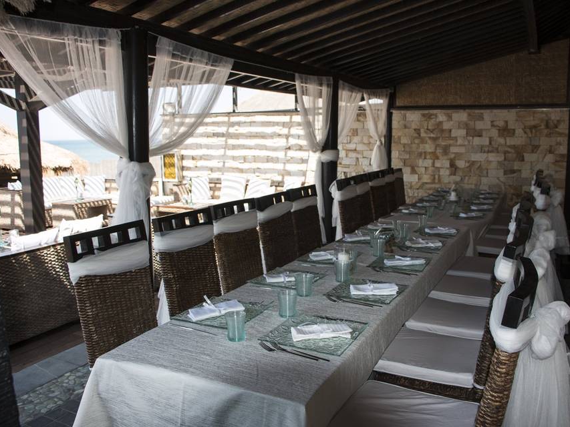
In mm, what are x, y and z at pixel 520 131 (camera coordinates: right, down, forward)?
(3579, -1246, 7880)

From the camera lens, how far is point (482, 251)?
4625 millimetres

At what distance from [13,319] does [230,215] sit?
5.58 ft

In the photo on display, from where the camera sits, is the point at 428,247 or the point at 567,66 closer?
the point at 428,247

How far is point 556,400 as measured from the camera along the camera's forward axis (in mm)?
1590

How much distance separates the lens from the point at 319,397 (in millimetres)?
1485

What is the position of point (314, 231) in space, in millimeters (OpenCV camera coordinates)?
(233, 140, 4095)

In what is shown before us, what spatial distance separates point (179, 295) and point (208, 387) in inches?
45.5

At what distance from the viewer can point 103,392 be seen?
5.53 ft

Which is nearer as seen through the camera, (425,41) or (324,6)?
(324,6)

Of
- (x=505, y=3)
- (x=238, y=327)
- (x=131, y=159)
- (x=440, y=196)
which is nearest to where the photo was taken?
(x=238, y=327)

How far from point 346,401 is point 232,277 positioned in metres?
1.35

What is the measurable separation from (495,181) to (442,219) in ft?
13.3

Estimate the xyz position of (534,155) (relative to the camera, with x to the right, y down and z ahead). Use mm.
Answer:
(3771, -882, 7814)

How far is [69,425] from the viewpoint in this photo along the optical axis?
253cm

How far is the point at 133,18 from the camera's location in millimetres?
3716

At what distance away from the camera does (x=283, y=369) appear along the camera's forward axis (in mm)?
1596

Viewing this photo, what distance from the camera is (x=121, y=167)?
3788 millimetres

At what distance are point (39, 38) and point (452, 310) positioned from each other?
9.89ft

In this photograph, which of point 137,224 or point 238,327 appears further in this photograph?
point 137,224

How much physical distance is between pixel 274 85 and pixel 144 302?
5519 millimetres

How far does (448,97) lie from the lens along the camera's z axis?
839 cm

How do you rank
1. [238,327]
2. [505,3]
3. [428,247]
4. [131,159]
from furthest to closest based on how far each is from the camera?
[505,3] → [131,159] → [428,247] → [238,327]
